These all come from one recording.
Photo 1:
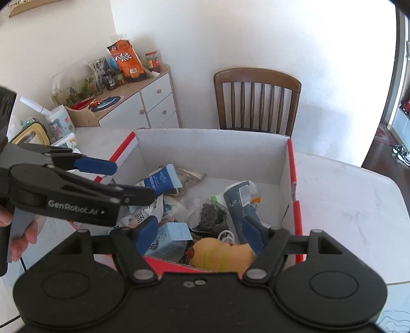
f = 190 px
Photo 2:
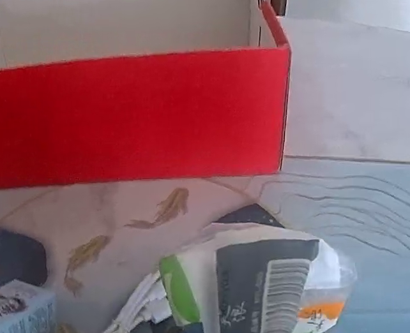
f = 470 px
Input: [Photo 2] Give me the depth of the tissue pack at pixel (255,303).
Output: It's roughly 13.0 cm from the lens.
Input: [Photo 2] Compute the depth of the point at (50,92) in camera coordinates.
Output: 30.0 cm or so.
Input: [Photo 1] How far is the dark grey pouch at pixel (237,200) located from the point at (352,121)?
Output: Just about 103.0 cm.
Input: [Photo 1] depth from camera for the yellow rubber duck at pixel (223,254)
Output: Its depth is about 19.2 cm.
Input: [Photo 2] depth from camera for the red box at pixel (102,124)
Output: Maybe 32.2 cm.
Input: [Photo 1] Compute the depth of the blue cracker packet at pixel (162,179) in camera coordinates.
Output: The depth is 29.9 cm.
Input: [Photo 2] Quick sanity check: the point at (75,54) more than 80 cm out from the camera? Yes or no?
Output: no
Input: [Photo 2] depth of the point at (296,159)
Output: The point at (296,159) sits about 37.3 cm away.
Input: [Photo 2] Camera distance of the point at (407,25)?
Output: Its depth is about 121.4 cm.
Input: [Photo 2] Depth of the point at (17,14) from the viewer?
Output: 46.8 cm from the camera.
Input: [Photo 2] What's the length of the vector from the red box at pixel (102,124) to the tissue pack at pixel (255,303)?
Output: Straight line: 22.0 cm.
